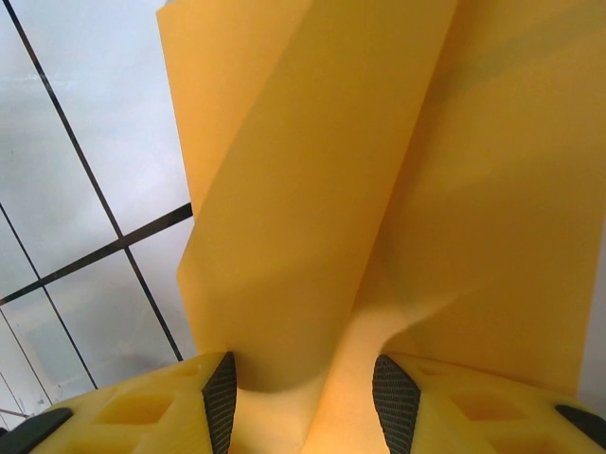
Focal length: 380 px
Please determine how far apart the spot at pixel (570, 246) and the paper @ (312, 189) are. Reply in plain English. approx 4.7 cm
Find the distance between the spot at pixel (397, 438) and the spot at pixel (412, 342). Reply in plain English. ~2.2 cm
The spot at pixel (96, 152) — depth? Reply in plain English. The spot at pixel (96, 152) sits about 12.8 cm away.
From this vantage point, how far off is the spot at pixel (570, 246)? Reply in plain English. Its depth is about 6.1 cm.
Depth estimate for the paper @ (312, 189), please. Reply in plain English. About 7.8 cm from the camera.
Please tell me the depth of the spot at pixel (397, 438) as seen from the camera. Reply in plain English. About 8.3 cm from the camera.
